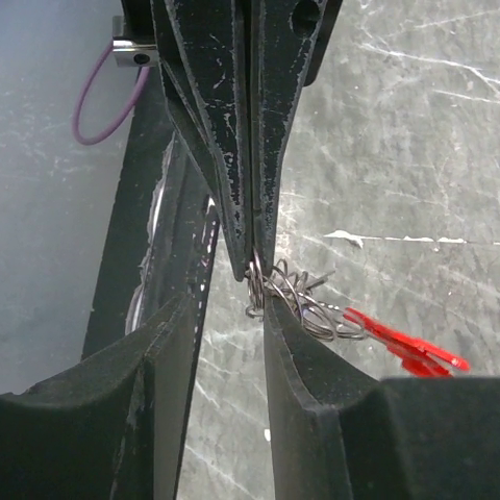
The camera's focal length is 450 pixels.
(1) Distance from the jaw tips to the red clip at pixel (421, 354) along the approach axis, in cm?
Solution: about 8.0 cm
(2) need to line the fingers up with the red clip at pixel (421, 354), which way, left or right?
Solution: right
